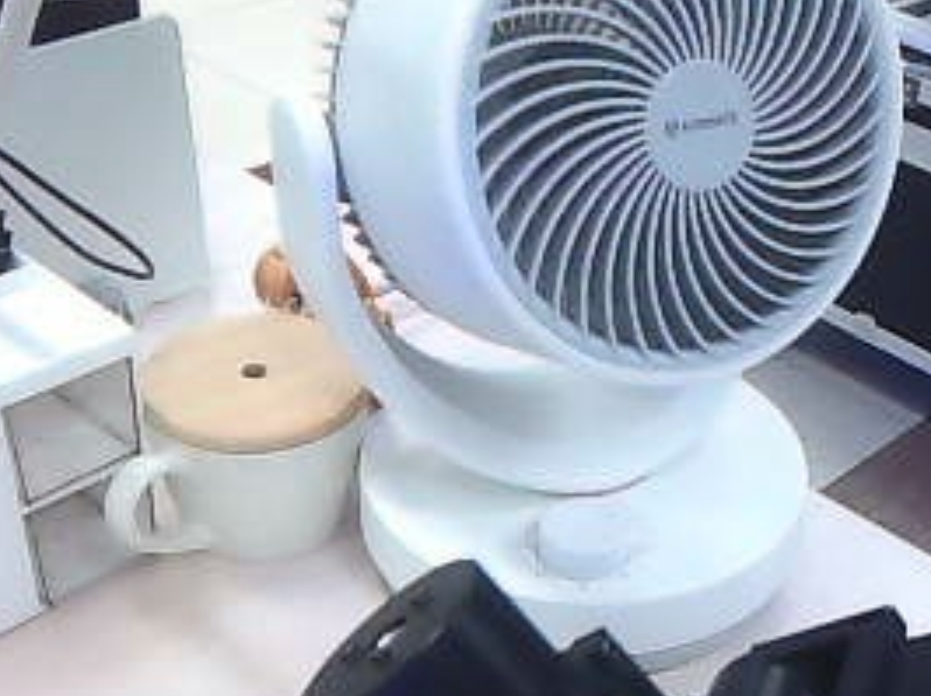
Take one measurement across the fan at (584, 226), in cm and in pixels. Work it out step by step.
Actual span: about 22.6 cm
Edge pixels: (276, 145), (834, 292)
Apparent span = sqrt((834 - 276)^2 + (292 - 145)^2) = 577 px
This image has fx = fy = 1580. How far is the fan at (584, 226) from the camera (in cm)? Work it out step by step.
Distance = focal length * actual span / apparent span = 1580 * 22.6 / 577 = 61.9 cm
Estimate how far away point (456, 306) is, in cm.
58.9
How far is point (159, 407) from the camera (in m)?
0.69
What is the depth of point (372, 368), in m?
0.66
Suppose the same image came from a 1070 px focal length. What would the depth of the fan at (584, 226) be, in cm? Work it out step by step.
Distance = focal length * actual span / apparent span = 1070 * 22.6 / 577 = 41.9 cm
